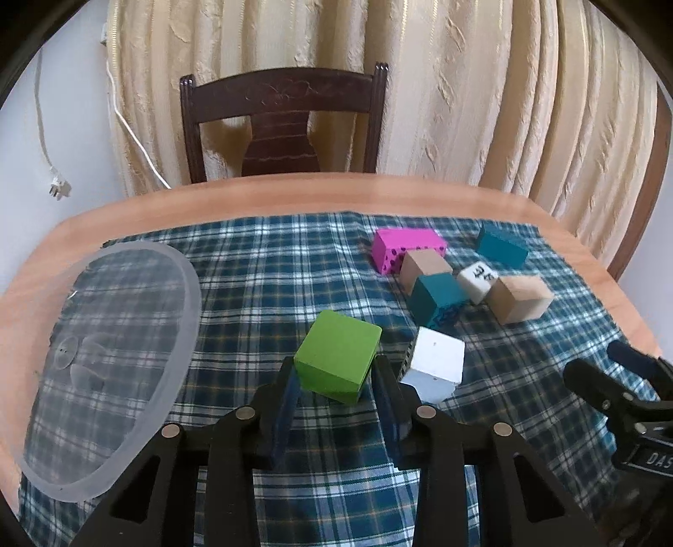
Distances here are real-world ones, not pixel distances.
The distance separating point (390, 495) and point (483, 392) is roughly 9cm.
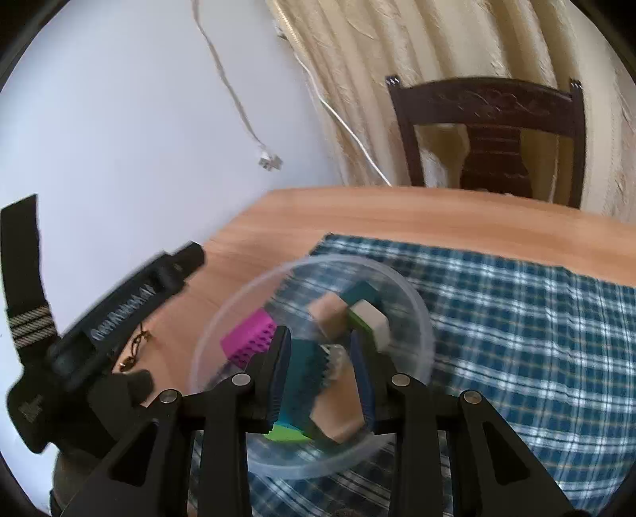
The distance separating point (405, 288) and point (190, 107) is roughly 61cm.
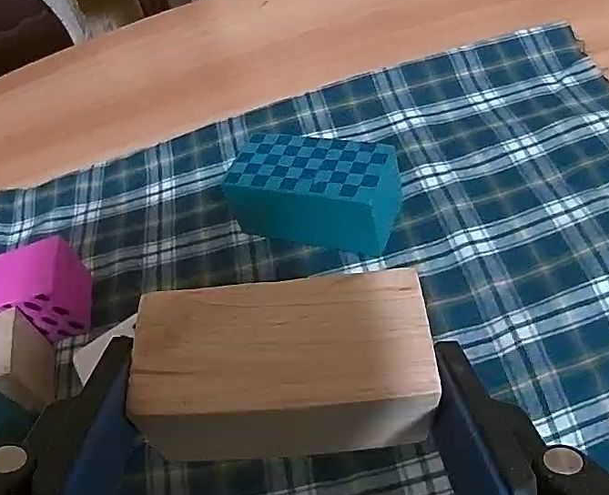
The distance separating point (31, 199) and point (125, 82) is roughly 11cm.
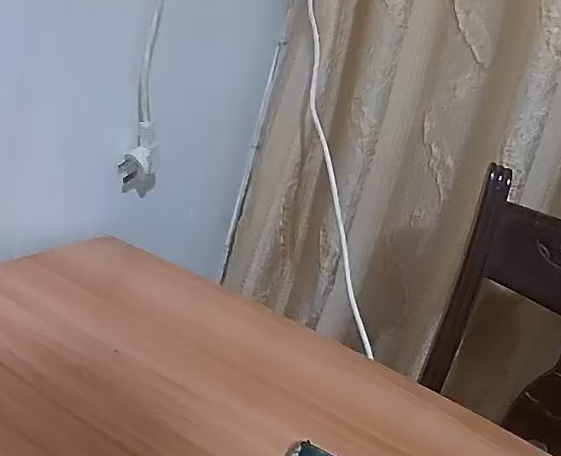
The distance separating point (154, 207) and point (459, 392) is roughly 48cm.
